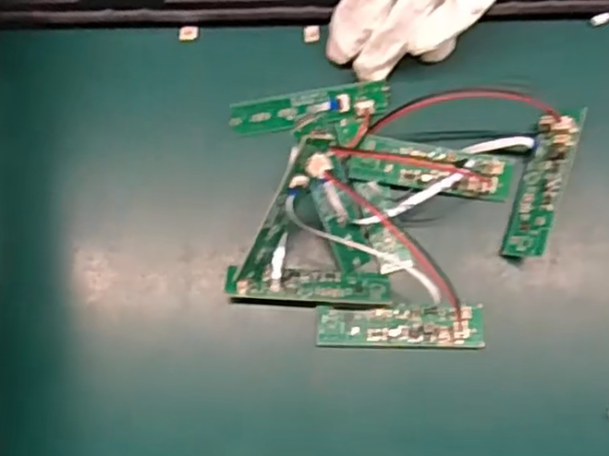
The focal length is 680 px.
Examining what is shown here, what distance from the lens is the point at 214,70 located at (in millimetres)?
382

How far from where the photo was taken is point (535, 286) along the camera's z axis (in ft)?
1.159

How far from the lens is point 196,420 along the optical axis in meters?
0.334

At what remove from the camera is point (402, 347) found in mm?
338

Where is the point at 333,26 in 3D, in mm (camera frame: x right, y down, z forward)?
(15, -105, 369)

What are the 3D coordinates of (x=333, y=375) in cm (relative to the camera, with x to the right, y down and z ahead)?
(1.4, 7.4, 33.5)

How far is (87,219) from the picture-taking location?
360mm

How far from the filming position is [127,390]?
335mm

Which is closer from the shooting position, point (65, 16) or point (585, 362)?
point (585, 362)

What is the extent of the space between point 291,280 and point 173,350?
0.070 meters

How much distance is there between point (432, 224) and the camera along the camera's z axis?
14.47 inches

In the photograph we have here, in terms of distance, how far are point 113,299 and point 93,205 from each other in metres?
0.052

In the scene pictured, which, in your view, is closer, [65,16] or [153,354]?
[153,354]

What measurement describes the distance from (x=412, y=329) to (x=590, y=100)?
0.157 metres

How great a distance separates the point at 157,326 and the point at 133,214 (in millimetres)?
61

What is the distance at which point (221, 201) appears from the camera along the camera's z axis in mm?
362

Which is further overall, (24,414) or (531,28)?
(531,28)

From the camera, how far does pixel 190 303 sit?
1.146ft

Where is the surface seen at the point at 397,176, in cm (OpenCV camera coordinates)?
(4.8, -2.6, 35.8)
